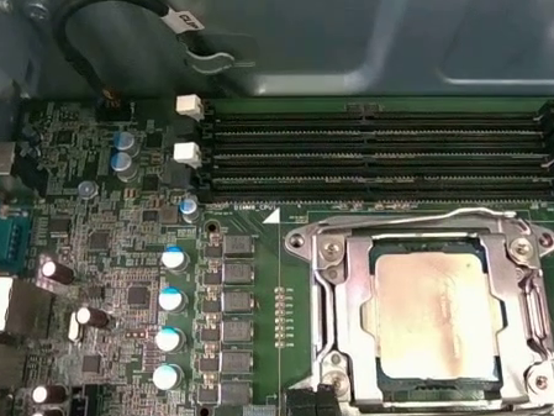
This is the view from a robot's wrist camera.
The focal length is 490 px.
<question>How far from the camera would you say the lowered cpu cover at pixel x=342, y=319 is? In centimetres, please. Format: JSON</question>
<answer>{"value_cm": 16.9}</answer>
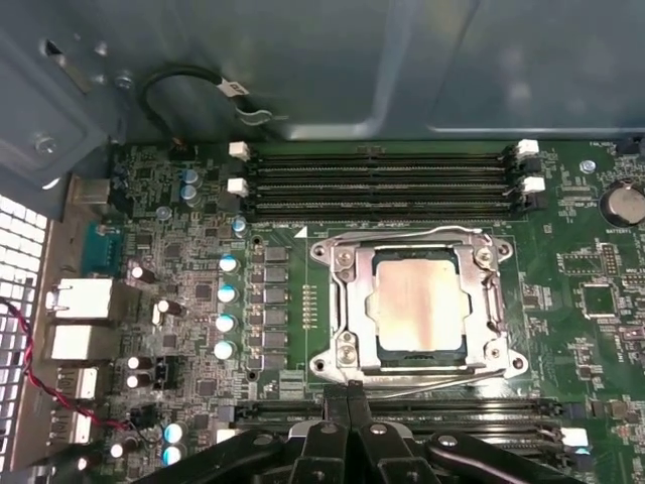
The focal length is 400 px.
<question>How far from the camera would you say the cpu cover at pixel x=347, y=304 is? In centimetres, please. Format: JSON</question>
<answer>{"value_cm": 19.3}</answer>
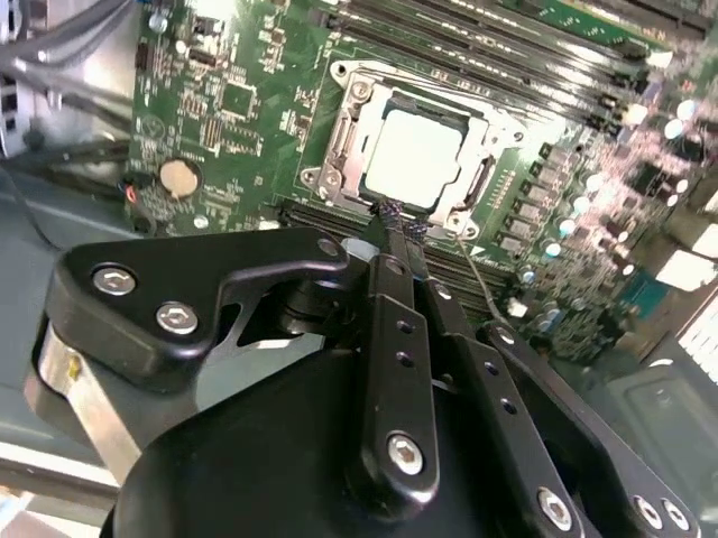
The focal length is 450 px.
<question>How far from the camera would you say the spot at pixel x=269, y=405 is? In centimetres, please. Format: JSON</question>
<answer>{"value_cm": 6.9}</answer>
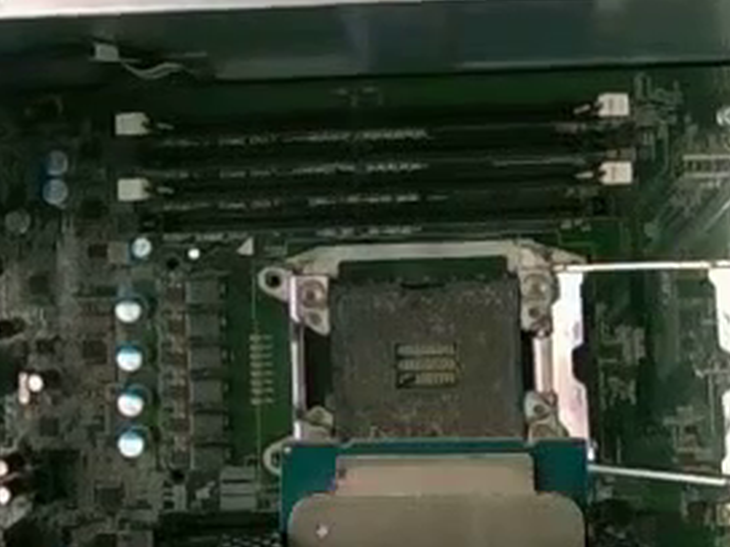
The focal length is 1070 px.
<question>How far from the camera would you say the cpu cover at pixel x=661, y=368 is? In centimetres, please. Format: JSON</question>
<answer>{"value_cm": 33.7}</answer>
